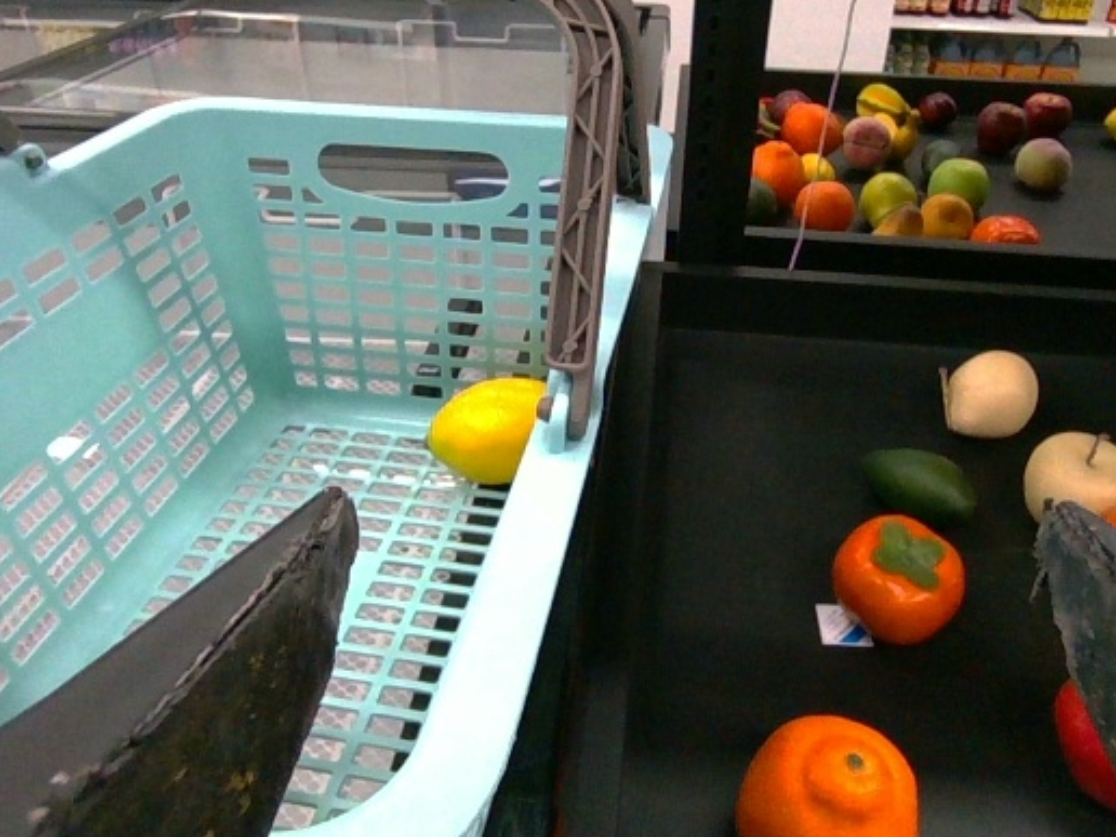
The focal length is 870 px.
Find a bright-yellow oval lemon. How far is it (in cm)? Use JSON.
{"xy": [487, 429], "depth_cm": 45.1}
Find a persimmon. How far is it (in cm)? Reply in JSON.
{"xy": [898, 576], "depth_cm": 57.2}
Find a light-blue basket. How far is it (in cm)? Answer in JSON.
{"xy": [189, 355], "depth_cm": 46.2}
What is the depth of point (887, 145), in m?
1.350
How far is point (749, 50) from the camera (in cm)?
81.9
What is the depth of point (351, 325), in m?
0.503
